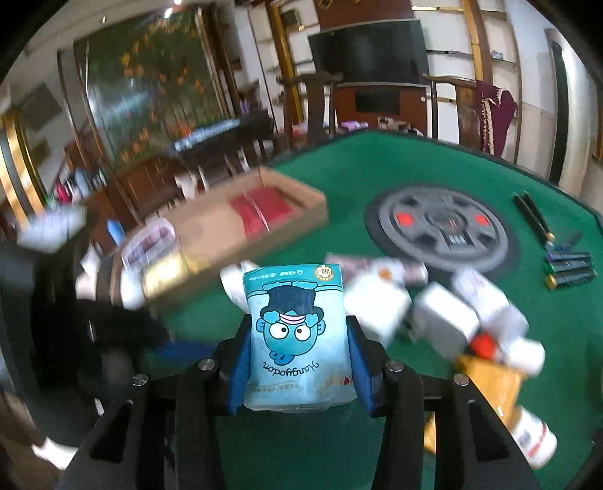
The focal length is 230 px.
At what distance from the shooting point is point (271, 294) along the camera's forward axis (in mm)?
112

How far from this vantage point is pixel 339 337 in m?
0.102

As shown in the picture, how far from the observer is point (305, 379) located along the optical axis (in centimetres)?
9.2

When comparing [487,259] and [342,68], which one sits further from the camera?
[342,68]

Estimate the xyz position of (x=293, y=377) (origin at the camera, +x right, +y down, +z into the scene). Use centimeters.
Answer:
(-0.2, 5.1, 9.2)

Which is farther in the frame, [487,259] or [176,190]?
[176,190]

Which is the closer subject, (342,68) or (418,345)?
(418,345)

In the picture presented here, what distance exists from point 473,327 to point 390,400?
0.357 feet

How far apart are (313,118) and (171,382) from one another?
1.005 metres

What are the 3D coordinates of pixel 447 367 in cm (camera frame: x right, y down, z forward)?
(11.7, 8.4, 13.9)

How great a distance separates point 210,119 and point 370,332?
3491mm

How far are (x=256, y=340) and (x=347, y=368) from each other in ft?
0.142

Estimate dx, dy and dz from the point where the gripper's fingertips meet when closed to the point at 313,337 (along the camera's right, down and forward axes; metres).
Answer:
(0.006, -0.002, -0.028)

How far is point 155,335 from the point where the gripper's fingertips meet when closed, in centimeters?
10.2

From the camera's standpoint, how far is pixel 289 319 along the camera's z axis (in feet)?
0.345

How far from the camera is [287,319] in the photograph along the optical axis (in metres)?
0.105

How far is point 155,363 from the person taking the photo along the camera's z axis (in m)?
0.188

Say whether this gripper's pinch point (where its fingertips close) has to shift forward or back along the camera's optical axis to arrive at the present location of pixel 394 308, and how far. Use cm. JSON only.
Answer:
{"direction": "forward", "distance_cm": 3.8}

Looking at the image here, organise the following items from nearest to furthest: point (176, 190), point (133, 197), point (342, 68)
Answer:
1. point (176, 190)
2. point (342, 68)
3. point (133, 197)

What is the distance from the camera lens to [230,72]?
2457mm

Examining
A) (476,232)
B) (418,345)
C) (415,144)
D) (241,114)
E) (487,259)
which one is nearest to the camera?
(418,345)

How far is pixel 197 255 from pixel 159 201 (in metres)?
1.590

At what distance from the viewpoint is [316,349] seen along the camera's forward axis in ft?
0.321

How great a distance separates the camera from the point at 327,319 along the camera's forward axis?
0.349ft

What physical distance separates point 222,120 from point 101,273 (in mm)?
3295

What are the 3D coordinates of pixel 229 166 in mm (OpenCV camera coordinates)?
(-713, -982, 2189)

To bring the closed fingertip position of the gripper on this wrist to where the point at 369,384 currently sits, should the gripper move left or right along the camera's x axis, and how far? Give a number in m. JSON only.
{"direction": "right", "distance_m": 0.024}
